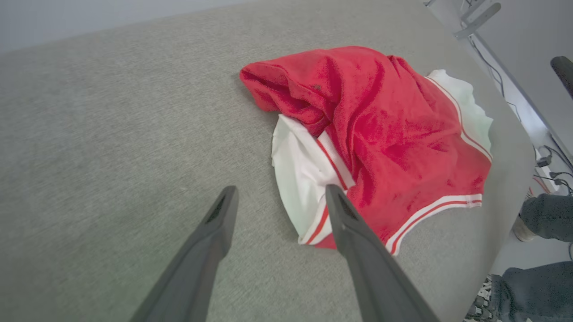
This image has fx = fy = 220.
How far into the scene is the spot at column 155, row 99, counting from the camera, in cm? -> approximately 19.2 cm
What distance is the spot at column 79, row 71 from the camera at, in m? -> approximately 0.186 m
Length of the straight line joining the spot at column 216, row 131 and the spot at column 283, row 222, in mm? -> approximately 100 mm
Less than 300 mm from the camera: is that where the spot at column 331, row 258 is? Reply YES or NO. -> YES
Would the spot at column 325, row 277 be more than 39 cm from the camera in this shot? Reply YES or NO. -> NO
